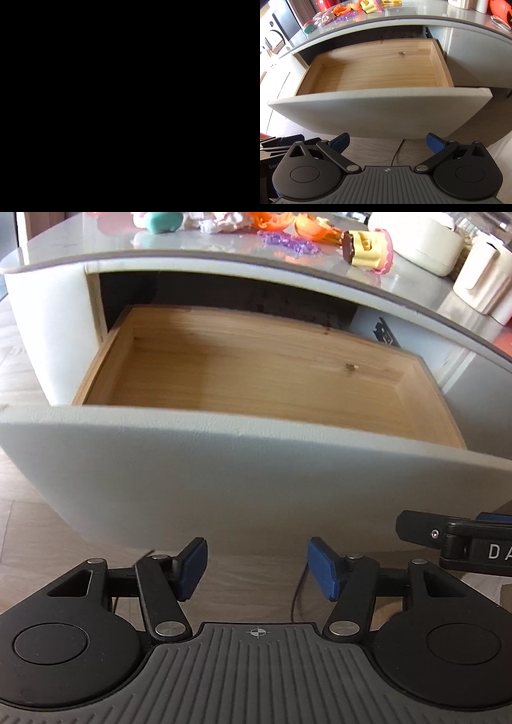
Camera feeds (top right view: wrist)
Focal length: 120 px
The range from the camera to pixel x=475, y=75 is 303 millimetres.
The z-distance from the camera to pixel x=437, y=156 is 67 millimetres.
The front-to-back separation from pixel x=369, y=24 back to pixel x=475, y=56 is 42 millimetres.
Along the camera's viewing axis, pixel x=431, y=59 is 327 millimetres out.
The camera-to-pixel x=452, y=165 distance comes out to 53 millimetres.
